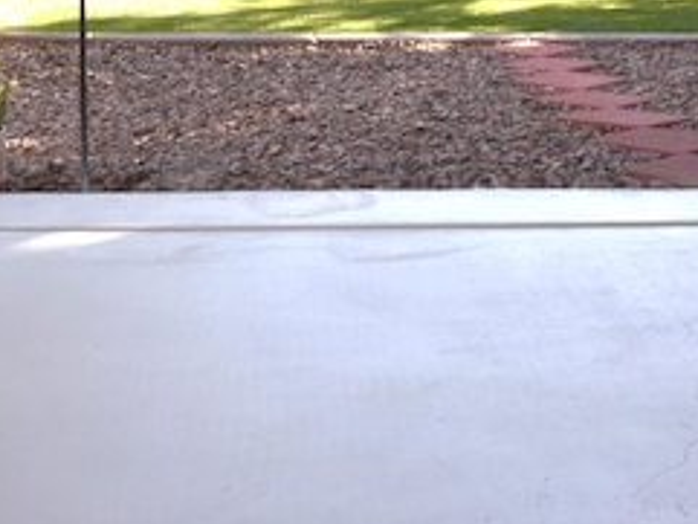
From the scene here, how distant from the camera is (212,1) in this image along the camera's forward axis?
11.0 meters

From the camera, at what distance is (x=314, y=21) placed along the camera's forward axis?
9992 millimetres

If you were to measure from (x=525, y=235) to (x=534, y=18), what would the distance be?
18.5ft

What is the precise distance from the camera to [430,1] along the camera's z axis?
11.3 metres

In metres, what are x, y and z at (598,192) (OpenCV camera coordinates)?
(0.89, -0.25, 5.65)

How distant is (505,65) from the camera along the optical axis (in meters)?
8.64

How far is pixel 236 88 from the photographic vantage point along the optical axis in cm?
787

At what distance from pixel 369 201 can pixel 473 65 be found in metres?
3.26

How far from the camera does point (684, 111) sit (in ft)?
24.0

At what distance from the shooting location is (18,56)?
29.3ft

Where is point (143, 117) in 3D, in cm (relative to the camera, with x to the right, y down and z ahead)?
(-93, -66, 719)

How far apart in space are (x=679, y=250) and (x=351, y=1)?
6.57 metres

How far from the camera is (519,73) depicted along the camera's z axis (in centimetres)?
833

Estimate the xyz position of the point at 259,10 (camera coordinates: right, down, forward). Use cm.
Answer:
(-60, -169, 1055)

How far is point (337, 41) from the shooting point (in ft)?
30.0
